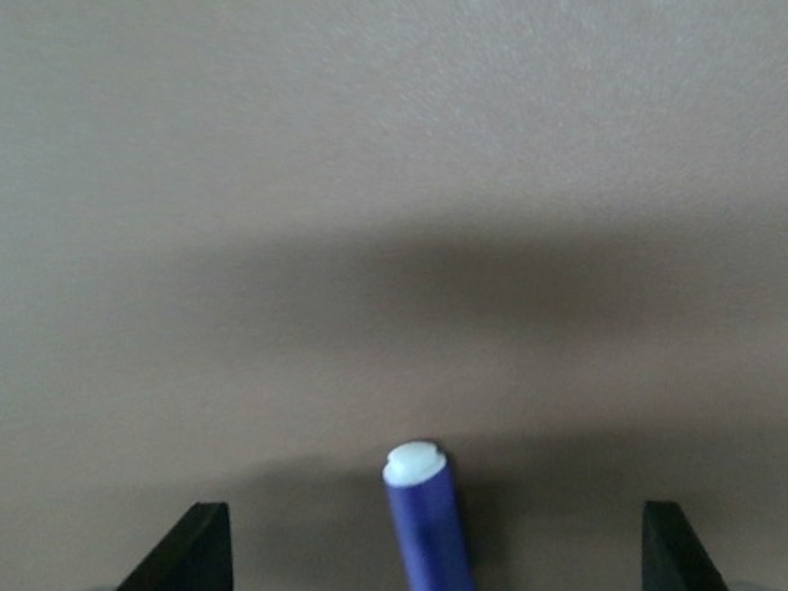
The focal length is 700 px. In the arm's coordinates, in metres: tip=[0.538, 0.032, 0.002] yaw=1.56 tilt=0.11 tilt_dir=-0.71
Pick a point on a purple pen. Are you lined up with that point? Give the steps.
Purple pen: pixel (435, 557)
Where the gripper would land: (438, 517)
Offset right in the picture ~ -0.001 m
Offset up in the picture ~ -0.011 m
Picture right, in the arm's axes = (cos(yaw), sin(yaw)) = (cos(1.56), sin(1.56)) = (0.011, 1.000)
Picture up, in the arm's axes = (-sin(yaw), cos(yaw)) = (-1.000, 0.011)
Move = offset right * picture right + offset up * picture up = -0.001 * (0.011, 1.000) + (-0.011) * (-1.000, 0.011) = (0.011, -0.001) m
Target = tip + move = (0.538, 0.032) + (0.011, -0.001) = (0.549, 0.031) m
Distance to move = sqrt(0.011**2 + (-0.001)**2) = 0.011 m
Lined up (within 0.02 m)? 0.011 < 0.02, so yes
